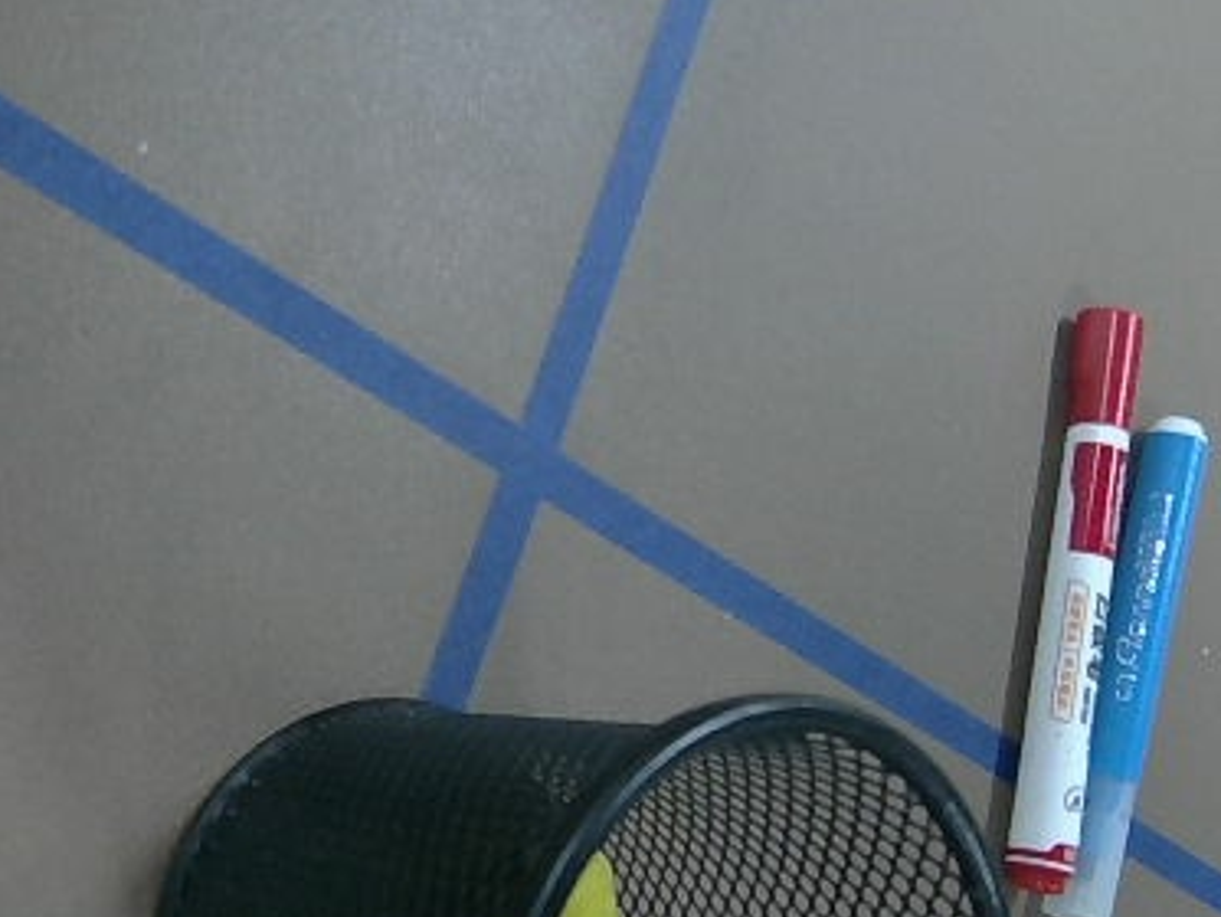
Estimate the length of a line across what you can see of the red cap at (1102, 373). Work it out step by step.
Actual span: about 2.9 cm
Edges: (1097, 421), (1110, 310)
Span in the image = sqrt((1110 - 1097)^2 + (421 - 310)^2) = 112 px
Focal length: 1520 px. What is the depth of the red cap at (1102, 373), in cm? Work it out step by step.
Depth = focal length * actual span / span in the image = 1520 * 2.9 / 112 = 39.4 cm
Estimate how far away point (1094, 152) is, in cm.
39.4
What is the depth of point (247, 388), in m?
0.250
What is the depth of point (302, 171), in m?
0.258
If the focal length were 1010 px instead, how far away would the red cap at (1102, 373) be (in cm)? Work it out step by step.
Depth = focal length * actual span / span in the image = 1010 * 2.9 / 112 = 26.2 cm
